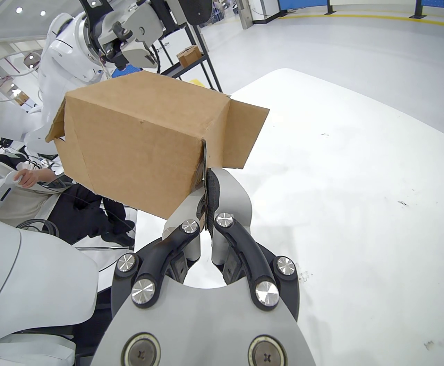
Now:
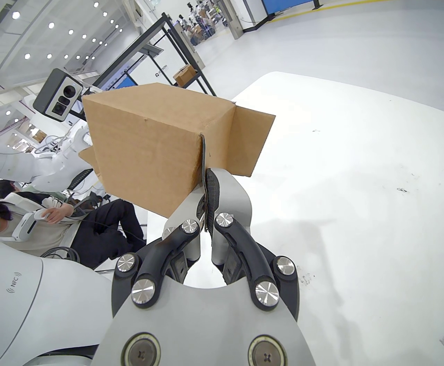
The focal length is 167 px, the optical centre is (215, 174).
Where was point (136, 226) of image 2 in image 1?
[119, 207]
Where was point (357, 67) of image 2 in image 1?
[359, 80]
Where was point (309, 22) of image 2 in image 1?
[319, 26]
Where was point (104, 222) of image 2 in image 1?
[85, 198]
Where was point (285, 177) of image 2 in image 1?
[290, 176]
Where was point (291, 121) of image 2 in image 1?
[299, 122]
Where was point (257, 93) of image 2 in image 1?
[267, 87]
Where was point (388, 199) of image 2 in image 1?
[387, 210]
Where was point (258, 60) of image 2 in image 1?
[264, 55]
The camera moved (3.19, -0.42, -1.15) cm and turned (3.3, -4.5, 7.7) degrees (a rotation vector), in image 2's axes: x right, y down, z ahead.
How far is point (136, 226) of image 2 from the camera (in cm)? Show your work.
Same point in image 1: (119, 207)
Lens distortion: small
With the camera's turn undone = (119, 207) rotated by (-3.3, 4.5, -7.7) degrees = (140, 227)
Shift in x = 140 − 136 = 4 px, too small to triangulate
Depth by eye ≈ 105.2 cm
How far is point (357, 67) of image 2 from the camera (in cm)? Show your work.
Same point in image 1: (359, 80)
Lens distortion: too large to triangulate
Depth by eye ≈ 130.8 cm
